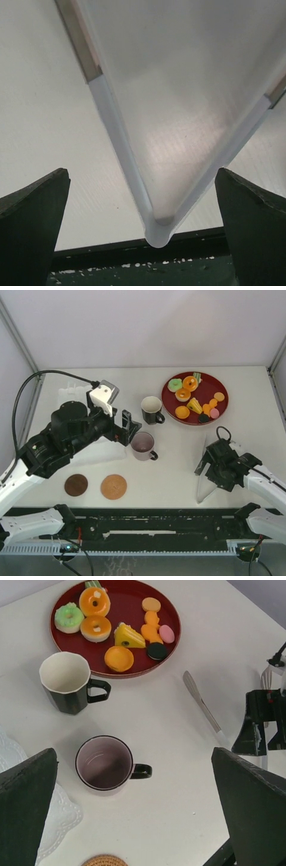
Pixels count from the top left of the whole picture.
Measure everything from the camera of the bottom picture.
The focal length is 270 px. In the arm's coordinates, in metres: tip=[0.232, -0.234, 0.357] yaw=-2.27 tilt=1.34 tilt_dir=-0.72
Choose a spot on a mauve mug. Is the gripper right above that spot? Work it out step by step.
Mauve mug: pixel (104, 763)
Spot straight below the gripper: (115, 819)
Offset right in the picture ~ -0.023 m
Offset up in the picture ~ 0.094 m
Picture right, in the arm's axes = (cos(yaw), sin(yaw)) = (cos(-2.27), sin(-2.27)) = (-0.644, -0.765)
Picture up, in the arm's axes = (-sin(yaw), cos(yaw)) = (0.765, -0.644)
Move = offset right * picture right + offset up * picture up = -0.023 * (-0.644, -0.765) + 0.094 * (0.765, -0.644) = (0.087, -0.043) m
Target = tip + move = (0.232, -0.234) + (0.087, -0.043) = (0.319, -0.277) m
Length of the move = sqrt(0.087**2 + (-0.043)**2) = 0.097 m
Lined up (within 0.02 m)? 0.097 >= 0.02, so no
